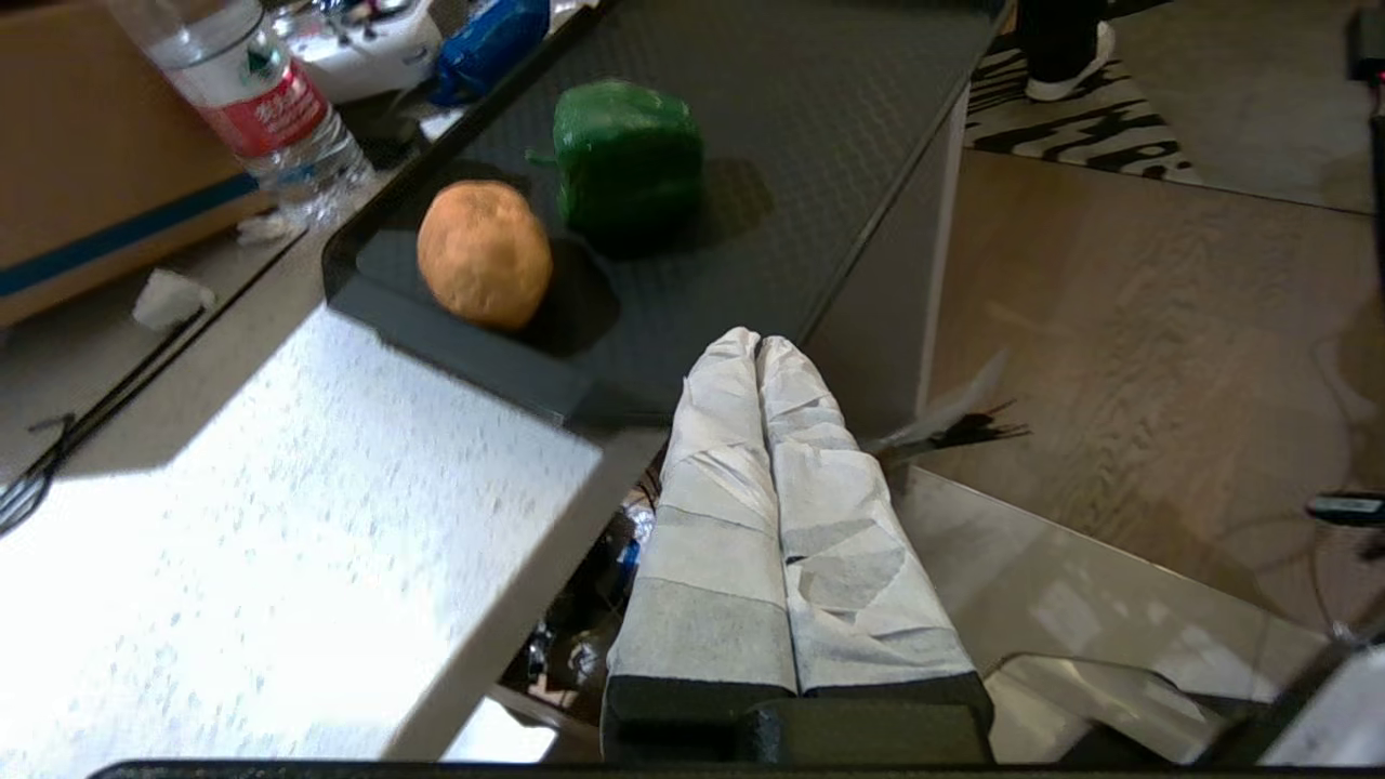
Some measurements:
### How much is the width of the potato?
Maybe 66 millimetres.

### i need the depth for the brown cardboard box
It's 403 millimetres away.

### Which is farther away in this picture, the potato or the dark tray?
The dark tray is further away.

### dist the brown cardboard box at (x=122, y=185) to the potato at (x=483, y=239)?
Just about 248 millimetres.

